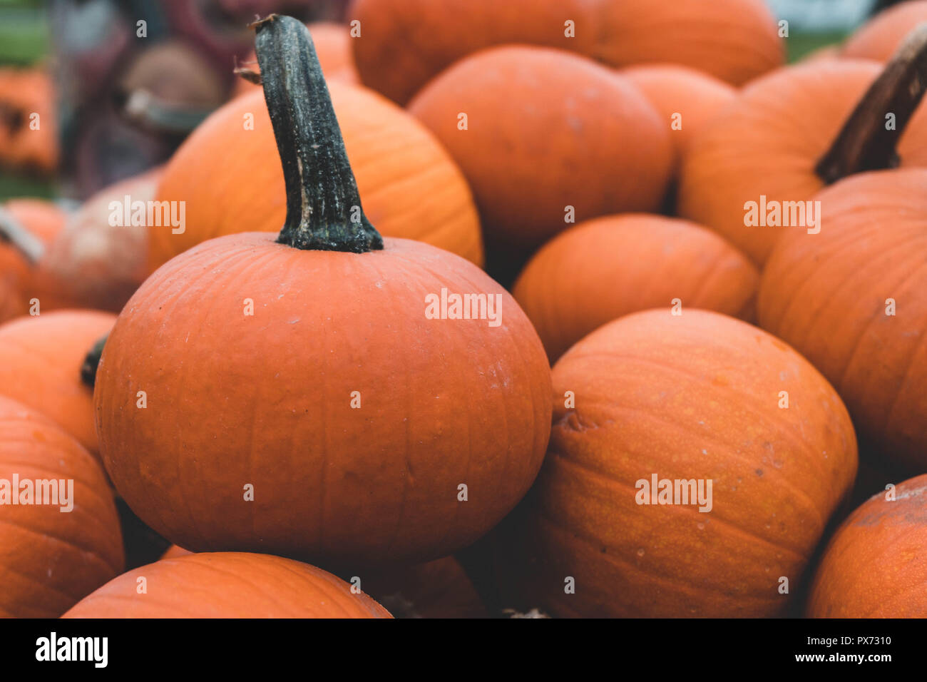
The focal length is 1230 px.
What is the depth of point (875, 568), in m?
0.489
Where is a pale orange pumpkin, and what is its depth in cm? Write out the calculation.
Pixel: (630, 275)
Opposite edges: (513, 292), (748, 260)
Span in the image = sqrt((748 - 513)^2 + (292 - 260)^2) = 237 px
Actual span: about 13.3 cm
Distance from the camera = focal length * actual span / span in the image = 1230 * 13.3 / 237 = 69.0 cm
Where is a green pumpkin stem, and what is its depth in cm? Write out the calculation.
Pixel: (309, 144)
Opposite edges: (274, 14), (339, 250)
Span in the image = sqrt((339 - 274)^2 + (250 - 14)^2) = 245 px
Actual span: about 10.1 cm
Distance from the camera = focal length * actual span / span in the image = 1230 * 10.1 / 245 = 50.7 cm
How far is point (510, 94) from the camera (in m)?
0.733
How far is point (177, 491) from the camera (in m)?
0.474
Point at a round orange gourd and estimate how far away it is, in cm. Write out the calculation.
Pixel: (321, 373)
Opposite edges: (258, 24), (428, 558)
Span in the image = sqrt((428 - 258)^2 + (558 - 24)^2) = 560 px
Actual span: about 21.7 cm
Distance from the camera = focal length * actual span / span in the image = 1230 * 21.7 / 560 = 47.7 cm
